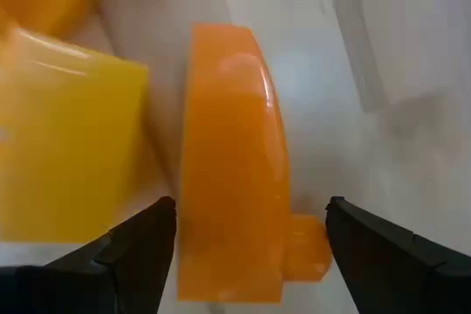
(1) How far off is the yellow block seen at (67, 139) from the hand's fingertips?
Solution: About 7.0 centimeters
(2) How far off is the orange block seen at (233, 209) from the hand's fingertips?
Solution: About 1.2 centimeters
